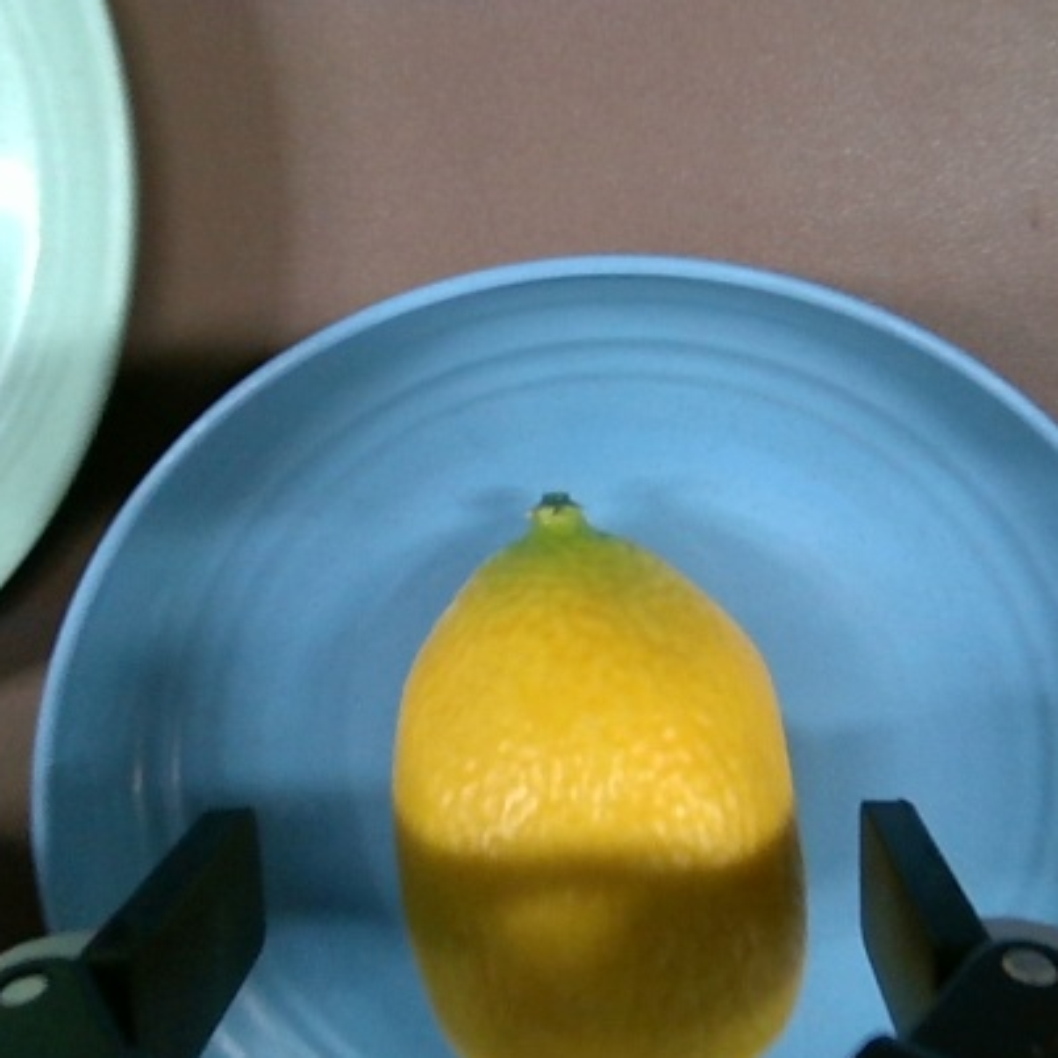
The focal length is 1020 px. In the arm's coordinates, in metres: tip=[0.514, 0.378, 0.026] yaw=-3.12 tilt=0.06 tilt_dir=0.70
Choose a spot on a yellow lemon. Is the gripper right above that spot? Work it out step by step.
Yellow lemon: pixel (593, 798)
Going straight down, the gripper lands at: (563, 817)
Gap right in the image ≈ 0.007 m
Gap up in the image ≈ 0.021 m
Image right, in the arm's axes = (cos(yaw), sin(yaw)) = (cos(-3.12), sin(-3.12)) = (-1.000, -0.022)
Image up, in the arm's axes = (-sin(yaw), cos(yaw)) = (0.022, -1.000)
Move = gap right × image right + gap up × image up = 0.007 × (-1.000, -0.022) + 0.021 × (0.022, -1.000) = (-0.007, -0.021) m
New position = tip + move = (0.514, 0.378) + (-0.007, -0.021) = (0.507, 0.357) m
Distance to move = √((-0.007)² + (-0.021)²) = 0.022 m
Lined up (within 0.02 m)? 0.022 ≥ 0.02, so no
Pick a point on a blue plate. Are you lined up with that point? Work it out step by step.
Blue plate: pixel (967, 601)
Going straight down, the gripper lands at: (563, 817)
Gap right in the image ≈ 0.068 m
Gap up in the image ≈ 0.031 m
Image right, in the arm's axes = (cos(yaw), sin(yaw)) = (cos(-3.12), sin(-3.12)) = (-1.000, -0.022)
Image up, in the arm's axes = (-sin(yaw), cos(yaw)) = (0.022, -1.000)
Move = gap right × image right + gap up × image up = 0.068 × (-1.000, -0.022) + 0.031 × (0.022, -1.000) = (-0.067, -0.032) m
New position = tip + move = (0.514, 0.378) + (-0.067, -0.032) = (0.447, 0.346) m
Distance to move = √((-0.067)² + (-0.032)²) = 0.074 m
Lined up (within 0.02 m)? 0.074 ≥ 0.02, so no
